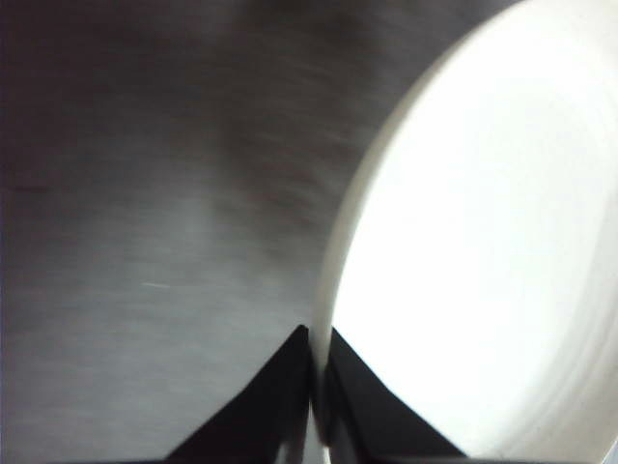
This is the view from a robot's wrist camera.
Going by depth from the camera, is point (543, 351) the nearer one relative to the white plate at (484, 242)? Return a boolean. False
